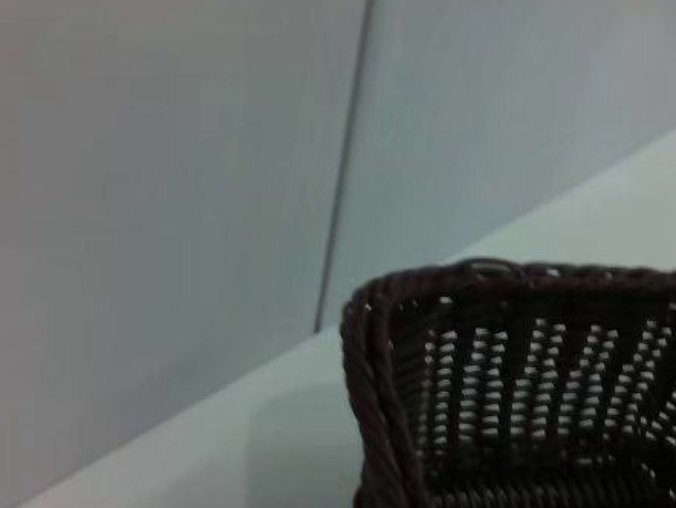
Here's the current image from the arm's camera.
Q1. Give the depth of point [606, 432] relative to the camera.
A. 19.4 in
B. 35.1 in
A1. A

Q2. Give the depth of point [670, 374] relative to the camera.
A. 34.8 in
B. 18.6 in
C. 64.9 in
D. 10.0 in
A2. B

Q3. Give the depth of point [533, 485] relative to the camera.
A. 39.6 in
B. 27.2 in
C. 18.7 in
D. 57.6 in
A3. C

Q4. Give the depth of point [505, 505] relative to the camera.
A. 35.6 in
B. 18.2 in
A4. B

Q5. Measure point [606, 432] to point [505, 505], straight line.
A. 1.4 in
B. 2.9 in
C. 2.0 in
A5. B

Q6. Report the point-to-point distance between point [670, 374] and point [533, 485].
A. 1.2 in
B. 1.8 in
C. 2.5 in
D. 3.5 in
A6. D

